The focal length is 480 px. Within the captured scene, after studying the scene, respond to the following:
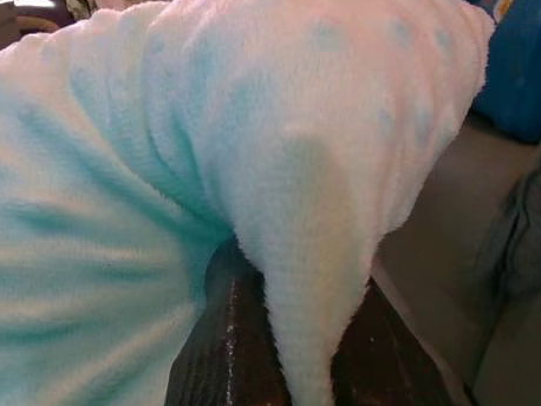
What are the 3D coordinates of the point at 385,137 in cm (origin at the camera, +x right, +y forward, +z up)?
(1.7, 7.3, 1.0)

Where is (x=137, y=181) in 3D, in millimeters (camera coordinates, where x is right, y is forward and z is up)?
(-29, 105, 5)

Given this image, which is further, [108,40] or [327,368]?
[108,40]

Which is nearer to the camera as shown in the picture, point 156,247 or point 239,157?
point 239,157

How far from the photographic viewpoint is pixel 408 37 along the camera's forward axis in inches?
4.11

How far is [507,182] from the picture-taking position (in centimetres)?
60.0

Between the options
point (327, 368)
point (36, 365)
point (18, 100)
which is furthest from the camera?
point (18, 100)

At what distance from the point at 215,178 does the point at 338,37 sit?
0.103 feet

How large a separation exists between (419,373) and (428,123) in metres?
0.053

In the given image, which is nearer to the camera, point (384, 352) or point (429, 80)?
point (384, 352)

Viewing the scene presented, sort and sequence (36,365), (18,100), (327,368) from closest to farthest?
(327,368)
(36,365)
(18,100)

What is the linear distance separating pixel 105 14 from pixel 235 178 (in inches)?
2.98

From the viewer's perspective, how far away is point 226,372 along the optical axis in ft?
0.191

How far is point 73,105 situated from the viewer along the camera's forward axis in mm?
112

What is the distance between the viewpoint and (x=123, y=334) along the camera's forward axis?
98 millimetres

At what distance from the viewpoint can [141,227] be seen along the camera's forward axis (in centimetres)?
10.5

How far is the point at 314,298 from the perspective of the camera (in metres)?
0.063

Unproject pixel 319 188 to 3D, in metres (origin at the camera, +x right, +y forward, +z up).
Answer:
(0.006, 0.064, 0.002)

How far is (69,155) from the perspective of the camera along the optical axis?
107mm

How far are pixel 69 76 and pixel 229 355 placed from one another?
3.42 inches

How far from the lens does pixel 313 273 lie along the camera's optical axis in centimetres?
6.3

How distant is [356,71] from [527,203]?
563mm
